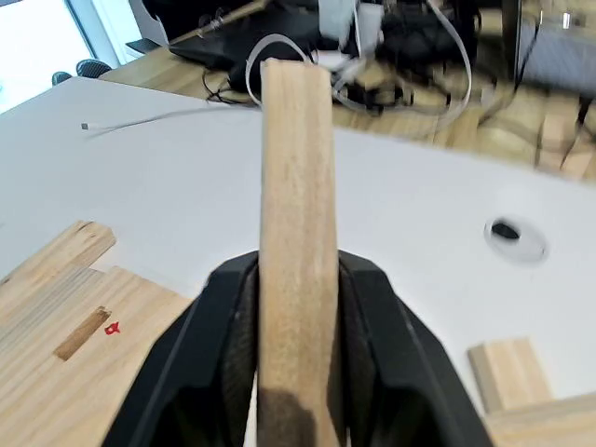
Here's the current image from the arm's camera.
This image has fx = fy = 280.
Looking at this photo, what's the depth of the point at (x=196, y=84) in centimeters? Answer in JSON.
Answer: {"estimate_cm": 53.2}
Need the farther of the point at (x=174, y=55) and the point at (x=35, y=268) from the camera. Answer in JSON.
Answer: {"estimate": "point at (x=174, y=55)"}
Please tell me the depth of the point at (x=53, y=312) as seen from the camera. (in centimeters) Answer in JSON.
Answer: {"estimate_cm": 21.3}
Verify: the point at (x=136, y=69) has smaller depth from the camera than the point at (x=387, y=100). Answer in JSON.
Answer: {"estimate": false}
In this picture, how far from the camera is the point at (x=131, y=278) in centimeters? Answer in JSON.
Answer: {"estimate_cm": 22.6}
How far do you reckon the point at (x=387, y=100) is from the point at (x=196, y=84) in centimeters? Answer in JSON.
Answer: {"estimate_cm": 34.9}
